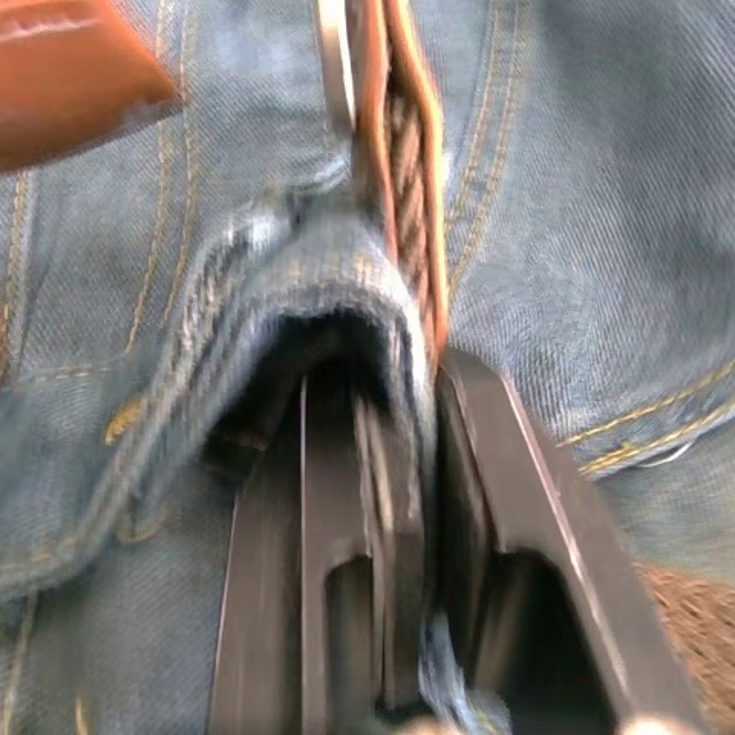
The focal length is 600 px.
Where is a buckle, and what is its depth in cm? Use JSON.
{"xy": [345, 558], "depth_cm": 5.7}
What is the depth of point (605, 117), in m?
0.120
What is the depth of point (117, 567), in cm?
8.1
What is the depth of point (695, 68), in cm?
10.7
